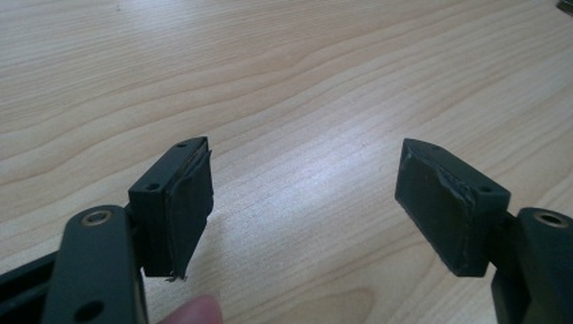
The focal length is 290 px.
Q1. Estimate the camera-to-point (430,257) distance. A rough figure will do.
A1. I'd estimate 13 cm.

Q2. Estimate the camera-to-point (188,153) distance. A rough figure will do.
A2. I'd estimate 9 cm.

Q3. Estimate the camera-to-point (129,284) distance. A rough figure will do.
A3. I'd estimate 5 cm.

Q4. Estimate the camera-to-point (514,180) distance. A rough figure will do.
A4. I'd estimate 16 cm.

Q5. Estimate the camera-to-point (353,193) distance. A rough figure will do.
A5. I'd estimate 14 cm.

